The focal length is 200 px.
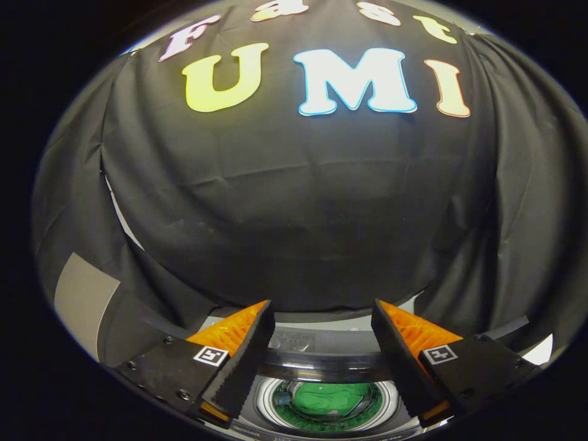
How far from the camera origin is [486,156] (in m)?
0.406

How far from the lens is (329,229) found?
2.193 ft

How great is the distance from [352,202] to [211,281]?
76.9cm

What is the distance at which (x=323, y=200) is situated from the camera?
0.616 metres

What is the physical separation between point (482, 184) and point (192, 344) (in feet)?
2.923

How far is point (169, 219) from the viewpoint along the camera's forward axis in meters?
0.703

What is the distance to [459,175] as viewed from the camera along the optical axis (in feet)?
1.692

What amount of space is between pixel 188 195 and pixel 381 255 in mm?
790

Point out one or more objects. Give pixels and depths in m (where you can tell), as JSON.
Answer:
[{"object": "green cloth", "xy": [338, 396]}, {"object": "washing machine", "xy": [327, 361]}, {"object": "black cloth wall", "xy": [309, 202], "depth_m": 0.626}]

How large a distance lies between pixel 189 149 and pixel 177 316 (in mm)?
960

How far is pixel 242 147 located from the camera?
56.6 cm

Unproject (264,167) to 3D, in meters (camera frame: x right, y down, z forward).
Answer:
(-0.096, -0.187, 0.588)

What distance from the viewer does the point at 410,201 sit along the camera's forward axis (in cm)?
58.7

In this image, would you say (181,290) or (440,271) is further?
(181,290)

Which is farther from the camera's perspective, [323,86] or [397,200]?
[397,200]

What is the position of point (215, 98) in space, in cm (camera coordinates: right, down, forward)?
(-28.1, -45.2, 48.6)

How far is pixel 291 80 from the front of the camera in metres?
0.442

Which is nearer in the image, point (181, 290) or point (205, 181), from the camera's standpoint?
point (205, 181)
